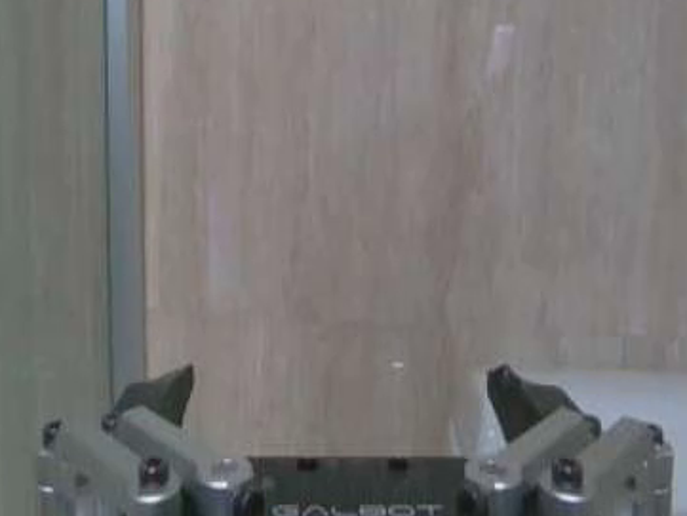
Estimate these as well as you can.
Query: Q: distance between the spot at [109, 139] and the spot at [647, 377]? Measure in inches. Number only.
Result: 23.3
Query: Q: distance between the spot at [254, 269] and the spot at [505, 497]? Measure in inches. Number only.
Result: 23.1
Query: Q: distance between the spot at [491, 497] and the spot at [579, 271]? Measure in inches. Number only.
Result: 24.6
Query: Depth reading at the spot at [579, 271]? Measure in inches. Number only.
Result: 27.7
Query: Please report the distance between the lens and the spot at [647, 377]. Measure in inches. Number only.
Result: 25.7
Query: Check which of the spot at [109, 139] and the spot at [491, 497] is farther from the camera.
Result: spot at [109, 139]
